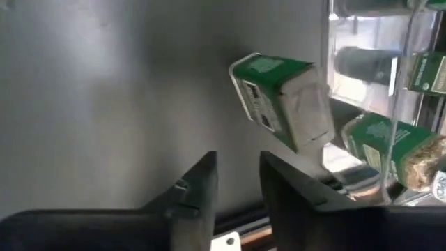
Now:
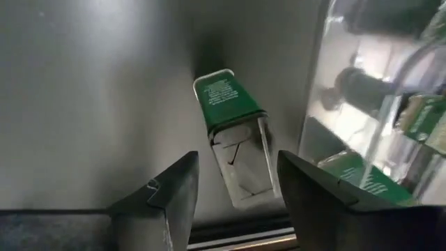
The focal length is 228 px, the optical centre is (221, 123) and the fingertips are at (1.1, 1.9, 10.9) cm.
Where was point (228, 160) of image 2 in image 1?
[293, 107]
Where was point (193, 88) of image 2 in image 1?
[229, 73]
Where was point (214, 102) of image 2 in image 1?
[264, 70]
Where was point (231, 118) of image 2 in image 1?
[290, 73]
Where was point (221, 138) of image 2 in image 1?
[285, 89]
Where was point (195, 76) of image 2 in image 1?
[226, 65]
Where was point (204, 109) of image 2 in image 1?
[254, 80]
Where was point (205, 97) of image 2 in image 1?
[251, 71]
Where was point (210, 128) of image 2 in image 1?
[274, 85]
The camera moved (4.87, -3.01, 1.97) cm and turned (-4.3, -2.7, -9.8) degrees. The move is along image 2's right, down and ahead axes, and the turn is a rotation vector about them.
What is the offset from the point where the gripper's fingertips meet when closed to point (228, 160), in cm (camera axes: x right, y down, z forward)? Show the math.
In image 1: (293, 107)
Lens distortion: small
Corrected for the turn = (293, 107) rotated by (4.3, 2.7, 9.8) degrees = (309, 103)
Disparity in x = 309 - 228 = 81 px
Pixels from centre = 309 - 221 = 88 px
Depth = (focal length × move right - pixels from centre × move ahead) / disparity = (228 × 4.87 - 88 × 1.97) / 81 = (1110.36 - 173.36) / 81 = 937 / 81 = 11.6 cm
Right of the camera = (x - centre x) × depth / focal length = (228 - 221) × 11.6 / 228 = 0.4 cm
Down from the camera = (y - centre y) × depth / focal length = (160 - 123) × 11.6 / 228 = 1.9 cm
From the fingertips = (right, down, depth) - fingertips = (0.4, 1.9, 11.6) - (1.1, 1.9, 10.9) = (-0.7, 0.0, 0.7) cm
If I closed now, would that point be between the fingertips? maybe
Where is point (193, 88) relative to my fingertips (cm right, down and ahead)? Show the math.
In image 1: (229, 73)
Lens distortion: small
Corrected for the turn = (229, 73) rotated by (4.3, 2.7, 9.8) degrees = (250, 58)
Disparity in x = 250 - 193 = 57 px
Pixels from centre = 250 - 221 = 29 px
Depth = (focal length × move right - pixels from centre × move ahead) / disparity = (228 × 4.87 - 29 × 1.97) / 57 = (1110.36 - 57.13) / 57 = 1053.23 / 57 = 18.5 cm
Right of the camera = (x - centre x) × depth / focal length = (193 - 221) × 18.5 / 228 = -2.3 cm
Down from the camera = (y - centre y) × depth / focal length = (88 - 123) × 18.5 / 228 = -2.8 cm
From the fingertips = (right, down, depth) - fingertips = (-2.3, -2.8, 18.5) - (1.1, 1.9, 10.9) = (-3.4, -4.7, 7.6) cm
If I closed now, would that point be between the fingertips? no
